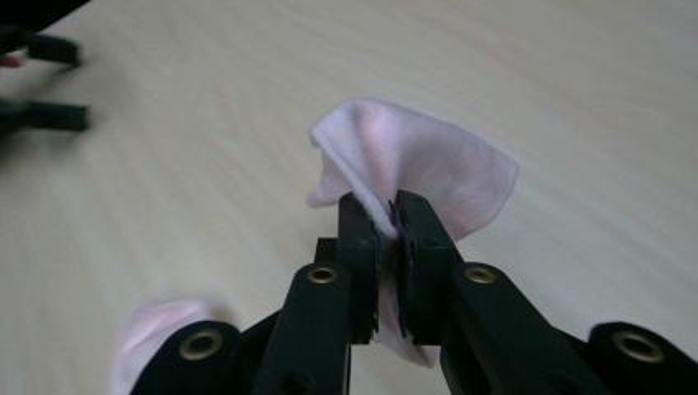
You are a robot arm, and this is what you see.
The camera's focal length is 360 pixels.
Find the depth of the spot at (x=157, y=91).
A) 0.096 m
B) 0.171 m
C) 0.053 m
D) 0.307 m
D

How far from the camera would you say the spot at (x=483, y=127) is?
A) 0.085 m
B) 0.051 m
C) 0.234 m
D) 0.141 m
C

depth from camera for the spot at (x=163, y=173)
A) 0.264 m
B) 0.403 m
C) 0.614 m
A

